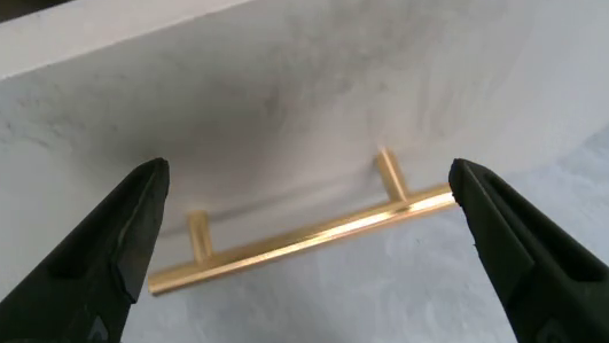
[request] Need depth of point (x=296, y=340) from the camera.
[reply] around 570 millimetres
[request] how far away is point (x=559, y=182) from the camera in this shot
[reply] around 615 millimetres
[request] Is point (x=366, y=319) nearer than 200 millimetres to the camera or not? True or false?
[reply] false
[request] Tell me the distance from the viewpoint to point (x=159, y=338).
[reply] around 604 millimetres
